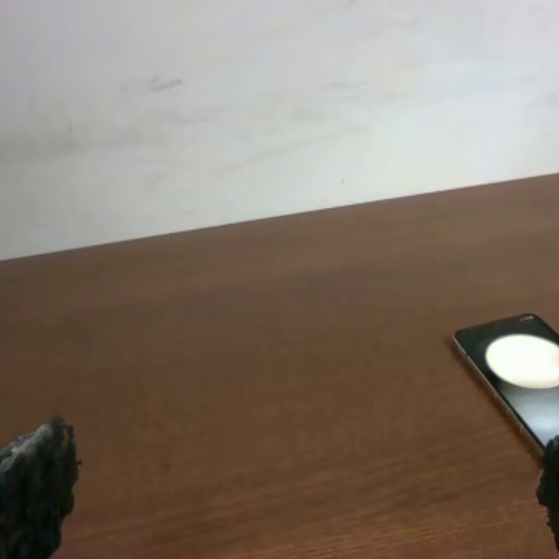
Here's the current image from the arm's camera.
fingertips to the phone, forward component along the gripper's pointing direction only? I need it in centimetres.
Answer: 18.9 centimeters
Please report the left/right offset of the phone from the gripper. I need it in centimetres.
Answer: Right by 14.9 centimeters
